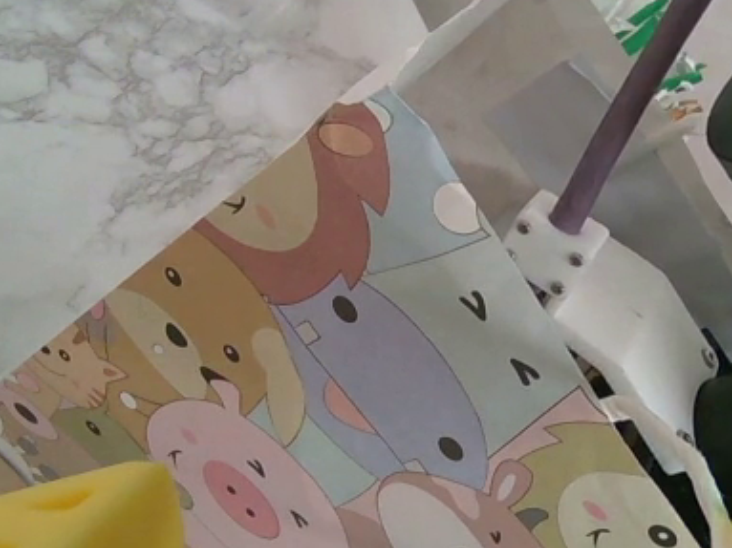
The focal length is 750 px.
1. So how far away from us is the spot at column 394, row 466 in this picture? No need to be exact. Say it as you would aloud.
Seven inches
2. Which sits further from the lens, the spot at column 21, row 371 or the spot at column 327, row 543?
The spot at column 21, row 371
3. Which one is closer to the lens, the spot at column 662, row 419 or the spot at column 264, row 83, in this image?
The spot at column 662, row 419
4. Work out how far the spot at column 297, row 453 is from the camera's viewpoint. No need to be exact. Say it as you would aloud.
Seven inches
5. Find the distance between the spot at column 278, row 468 and the camera. No need to be exact. Say it as you would aloud.
Eight inches
6. Next, the distance between the spot at column 21, row 371 and the spot at column 662, row 419. No need to be exact. Say it as you would aloud.
Seven inches
7. Could you tell me how far apart the spot at column 297, row 453 and the spot at column 264, row 83 really are? No need to be exact. Say it as you would aloud.
Fifteen inches
